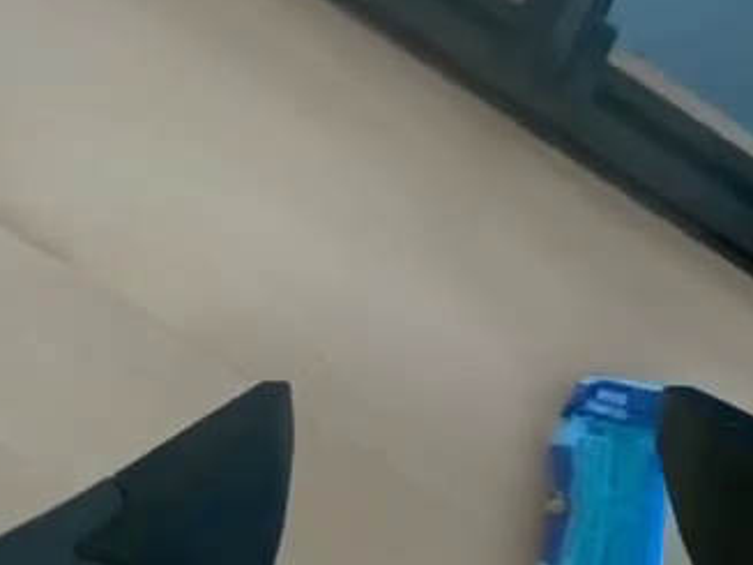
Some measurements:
Up or down in image to aim the fingers at the blue bar at pixel (604,524)	down
the blue bar at pixel (604,524) lateral offset from the fingertips	right by 0.04 metres
the blue bar at pixel (604,524) depth along approach from fingertips	0.06 metres
